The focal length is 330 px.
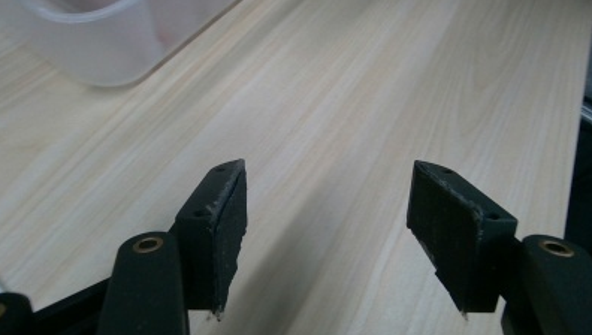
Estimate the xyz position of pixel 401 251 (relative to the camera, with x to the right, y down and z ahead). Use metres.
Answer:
(0.049, 0.040, 0.151)

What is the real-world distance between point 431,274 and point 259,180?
91mm

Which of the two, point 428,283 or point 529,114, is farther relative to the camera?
point 529,114

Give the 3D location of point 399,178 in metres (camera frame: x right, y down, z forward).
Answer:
(0.054, 0.006, 0.169)

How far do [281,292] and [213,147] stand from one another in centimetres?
7.5

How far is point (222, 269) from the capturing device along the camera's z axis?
0.072 meters

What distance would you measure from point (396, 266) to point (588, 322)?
0.335 feet

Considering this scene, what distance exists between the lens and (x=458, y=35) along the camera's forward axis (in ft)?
0.749

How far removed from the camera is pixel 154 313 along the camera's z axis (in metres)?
0.050

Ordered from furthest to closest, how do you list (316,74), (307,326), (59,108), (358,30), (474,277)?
(358,30), (316,74), (59,108), (307,326), (474,277)

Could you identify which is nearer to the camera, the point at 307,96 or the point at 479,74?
the point at 307,96

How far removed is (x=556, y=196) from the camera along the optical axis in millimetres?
179

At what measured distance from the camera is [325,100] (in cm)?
18.3

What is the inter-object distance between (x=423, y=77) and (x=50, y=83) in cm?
20.8

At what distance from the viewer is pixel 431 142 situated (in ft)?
0.598

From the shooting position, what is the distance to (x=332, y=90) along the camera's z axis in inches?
7.38

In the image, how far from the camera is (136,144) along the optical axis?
0.505ft
